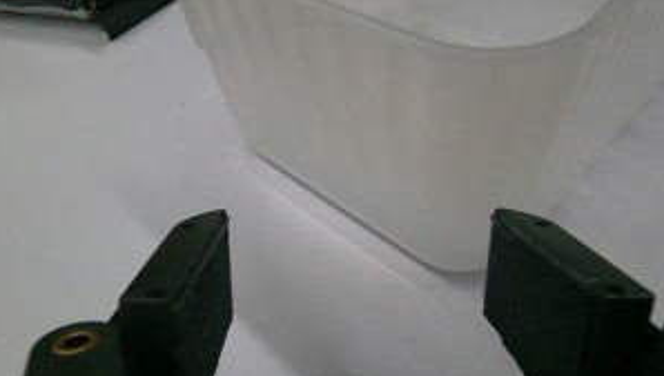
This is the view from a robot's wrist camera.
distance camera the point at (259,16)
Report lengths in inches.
5.3 in, roughly.
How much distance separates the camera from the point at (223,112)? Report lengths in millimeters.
It's roughly 244 mm from the lens.
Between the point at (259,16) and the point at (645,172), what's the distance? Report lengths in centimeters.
Estimated: 15.8 cm.
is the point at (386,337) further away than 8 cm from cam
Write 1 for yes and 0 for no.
1
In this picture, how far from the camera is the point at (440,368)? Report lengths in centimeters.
14.5 cm.
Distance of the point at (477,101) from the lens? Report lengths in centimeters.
Estimated at 10.1 cm.
